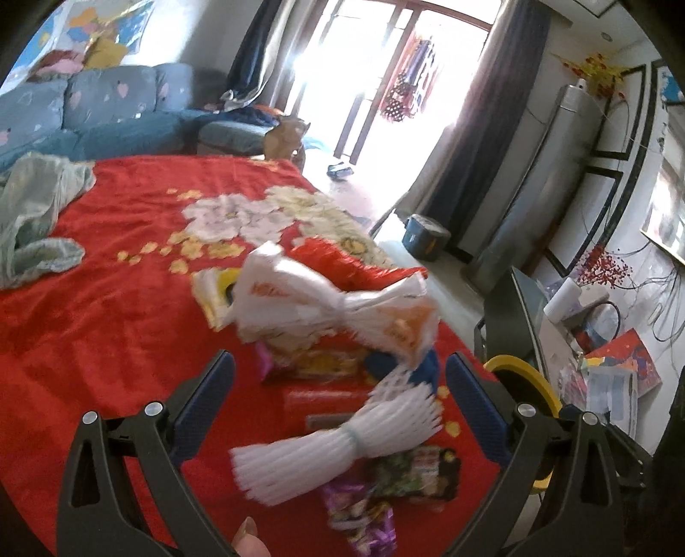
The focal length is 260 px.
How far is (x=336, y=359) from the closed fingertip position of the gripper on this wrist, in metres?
0.092

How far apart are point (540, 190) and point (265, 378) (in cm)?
190.7

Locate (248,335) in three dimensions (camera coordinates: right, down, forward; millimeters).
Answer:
(-77, 45, 207)

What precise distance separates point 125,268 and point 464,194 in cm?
208.9

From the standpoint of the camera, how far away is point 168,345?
17.2cm

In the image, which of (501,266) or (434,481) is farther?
(501,266)

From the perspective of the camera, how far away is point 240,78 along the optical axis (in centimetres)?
185.3

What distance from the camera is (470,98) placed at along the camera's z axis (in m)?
1.422

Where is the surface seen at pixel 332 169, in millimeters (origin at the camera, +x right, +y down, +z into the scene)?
(-45, -582, 1274)

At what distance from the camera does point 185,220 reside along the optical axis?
304mm

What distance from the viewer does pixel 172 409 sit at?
0.208ft

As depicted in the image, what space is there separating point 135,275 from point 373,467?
273 millimetres

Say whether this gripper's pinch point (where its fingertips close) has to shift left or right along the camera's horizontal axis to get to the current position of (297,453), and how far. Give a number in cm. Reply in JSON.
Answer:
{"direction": "left", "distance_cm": 2.2}

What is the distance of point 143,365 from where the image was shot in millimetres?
149

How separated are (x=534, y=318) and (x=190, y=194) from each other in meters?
1.138

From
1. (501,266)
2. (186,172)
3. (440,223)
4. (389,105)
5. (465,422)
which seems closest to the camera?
(465,422)

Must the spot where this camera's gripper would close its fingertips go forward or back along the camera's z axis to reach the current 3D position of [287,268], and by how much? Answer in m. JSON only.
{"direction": "forward", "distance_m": 0.058}

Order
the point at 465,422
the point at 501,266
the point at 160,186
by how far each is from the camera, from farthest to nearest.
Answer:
the point at 501,266, the point at 160,186, the point at 465,422

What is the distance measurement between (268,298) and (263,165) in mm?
498

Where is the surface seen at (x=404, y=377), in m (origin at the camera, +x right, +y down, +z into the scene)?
(0.046, 0.069, 0.178)

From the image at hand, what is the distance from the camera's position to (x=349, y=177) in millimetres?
1337

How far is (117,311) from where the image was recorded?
0.167 m

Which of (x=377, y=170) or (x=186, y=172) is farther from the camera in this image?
(x=377, y=170)

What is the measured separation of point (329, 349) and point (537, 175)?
189.6 cm

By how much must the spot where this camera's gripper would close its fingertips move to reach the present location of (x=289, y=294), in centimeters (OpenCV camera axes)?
(-3.8, -2.6, 6.2)

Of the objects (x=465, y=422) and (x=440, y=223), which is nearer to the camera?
(x=465, y=422)

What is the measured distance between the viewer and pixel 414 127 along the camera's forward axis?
96.55 inches
